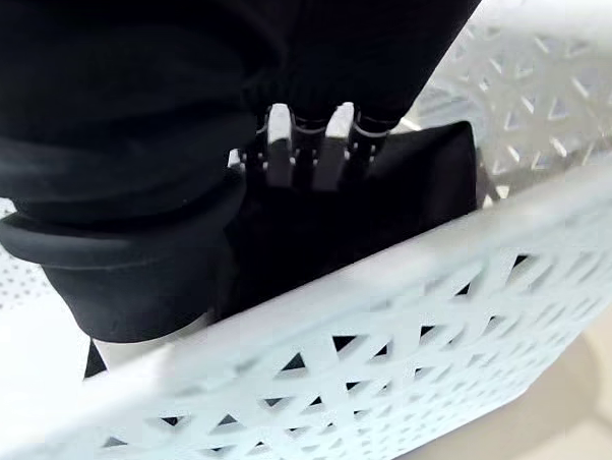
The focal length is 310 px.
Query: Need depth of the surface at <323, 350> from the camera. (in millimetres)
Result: 53
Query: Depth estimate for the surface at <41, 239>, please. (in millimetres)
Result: 52
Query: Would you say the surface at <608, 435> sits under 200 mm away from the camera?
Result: yep
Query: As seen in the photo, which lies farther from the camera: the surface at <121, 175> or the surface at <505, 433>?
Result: surface at <505, 433>
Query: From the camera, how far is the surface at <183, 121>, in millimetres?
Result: 50
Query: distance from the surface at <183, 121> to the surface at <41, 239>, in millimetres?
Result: 33
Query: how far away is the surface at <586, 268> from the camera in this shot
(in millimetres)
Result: 69
